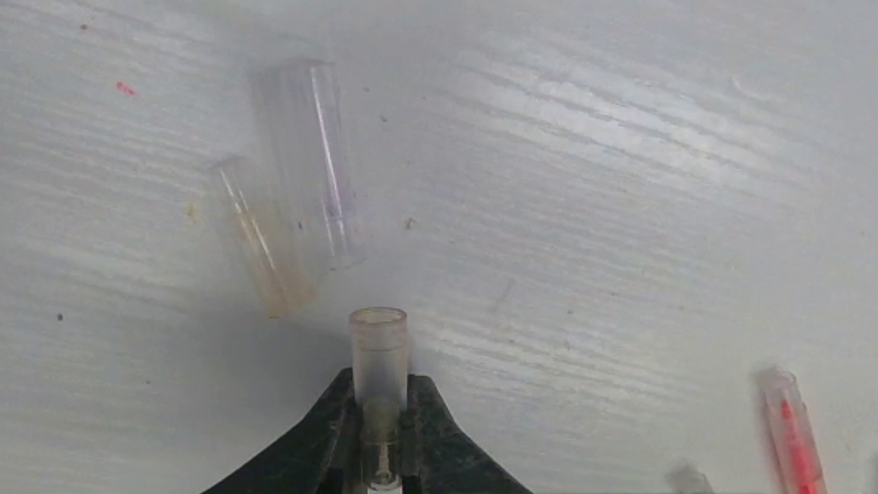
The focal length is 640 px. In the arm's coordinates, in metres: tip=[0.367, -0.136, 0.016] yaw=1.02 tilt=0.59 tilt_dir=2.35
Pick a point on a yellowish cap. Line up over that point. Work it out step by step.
Yellowish cap: pixel (256, 238)
Where the gripper would land: (388, 384)
Offset right in the image ≈ -0.027 m
Offset up in the image ≈ 0.036 m
Image right, in the arm's axes = (cos(yaw), sin(yaw)) = (cos(1.02), sin(1.02)) = (0.523, 0.852)
Image up, in the arm's axes = (-sin(yaw), cos(yaw)) = (-0.852, 0.523)
Move = offset right × image right + offset up × image up = -0.027 × (0.523, 0.852) + 0.036 × (-0.852, 0.523) = (-0.045, -0.004) m
Goal = tip + move = (0.367, -0.136) + (-0.045, -0.004) = (0.322, -0.140) m
Distance to move = √((-0.045)² + (-0.004)²) = 0.045 m
Lined up already (within 0.02 m)? 0.045 ≥ 0.02, so no
